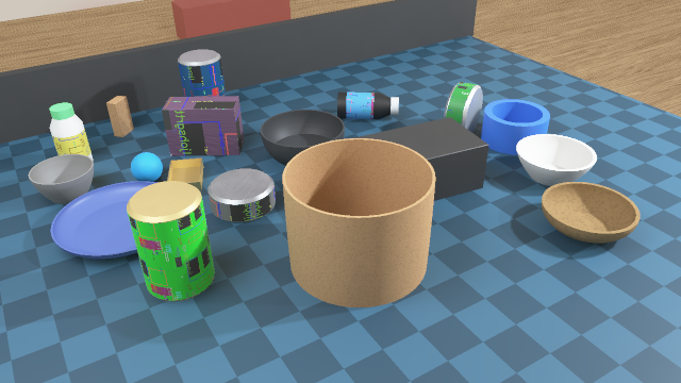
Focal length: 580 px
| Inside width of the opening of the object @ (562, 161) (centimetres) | 9.7cm |
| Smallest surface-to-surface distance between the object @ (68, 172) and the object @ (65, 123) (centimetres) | 2.7cm |
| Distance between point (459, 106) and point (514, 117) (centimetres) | 12.1cm |
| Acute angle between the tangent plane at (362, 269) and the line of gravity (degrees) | 1° |
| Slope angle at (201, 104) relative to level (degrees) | 2° |
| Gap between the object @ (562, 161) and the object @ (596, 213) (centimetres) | 1.6cm |
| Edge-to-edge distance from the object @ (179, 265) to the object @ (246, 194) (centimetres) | 7.4cm |
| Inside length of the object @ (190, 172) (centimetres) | 6.5cm |
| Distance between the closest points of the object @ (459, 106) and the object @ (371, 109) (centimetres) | 9.0cm |
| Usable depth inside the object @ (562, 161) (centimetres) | 3.6cm |
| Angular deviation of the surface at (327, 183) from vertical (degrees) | 0° |
